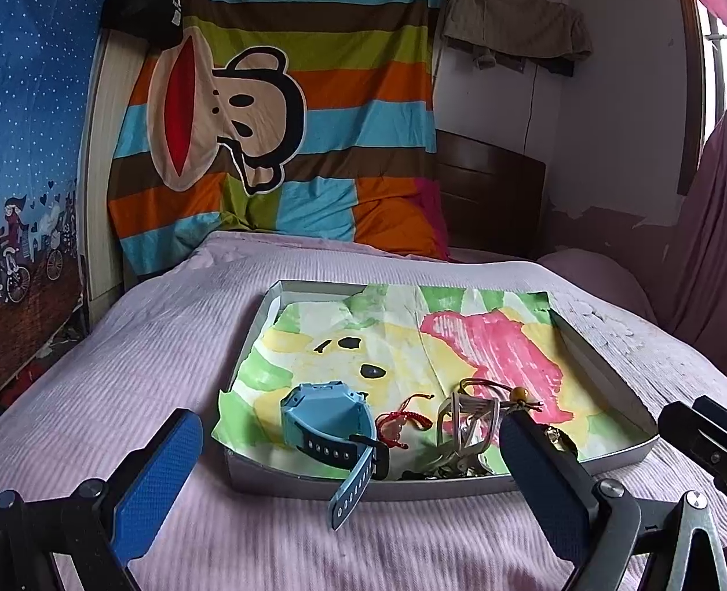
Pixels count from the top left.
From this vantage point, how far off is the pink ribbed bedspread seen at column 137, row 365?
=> About 219 mm from the camera.
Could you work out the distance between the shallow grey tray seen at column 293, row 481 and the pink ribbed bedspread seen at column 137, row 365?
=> Straight line: 147 mm.
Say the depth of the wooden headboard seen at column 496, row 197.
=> 1627 mm or so.
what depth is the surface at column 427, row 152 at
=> Looks like 1454 mm.
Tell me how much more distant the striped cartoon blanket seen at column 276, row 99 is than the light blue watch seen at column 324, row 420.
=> Close to 1068 mm.
